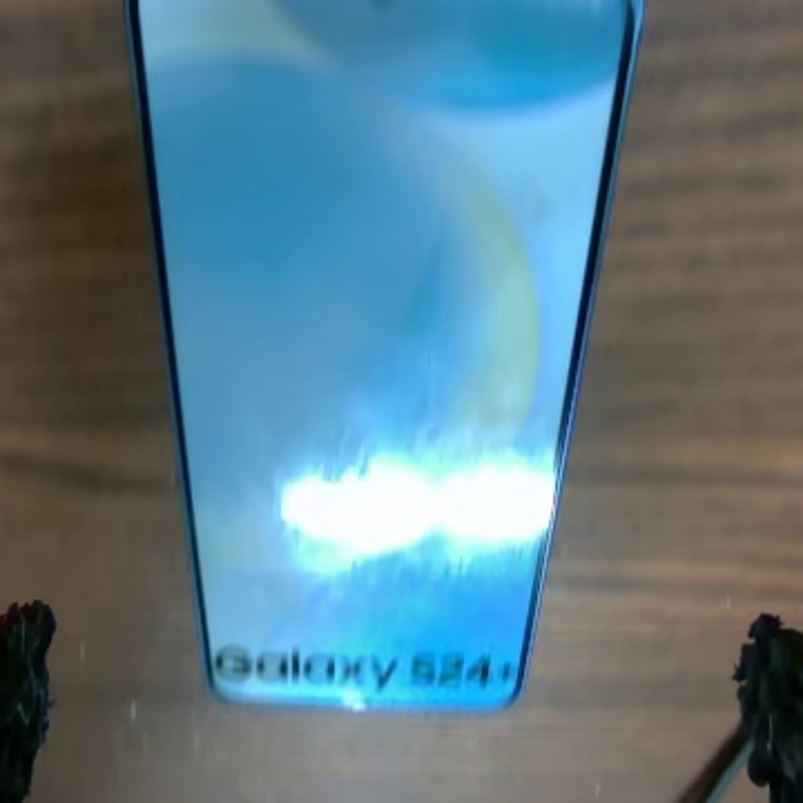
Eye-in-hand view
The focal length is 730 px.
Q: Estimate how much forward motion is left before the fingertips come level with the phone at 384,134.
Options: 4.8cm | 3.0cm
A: 4.8cm
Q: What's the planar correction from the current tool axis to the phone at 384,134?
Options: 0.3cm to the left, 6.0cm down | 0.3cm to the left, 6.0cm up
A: 0.3cm to the left, 6.0cm up
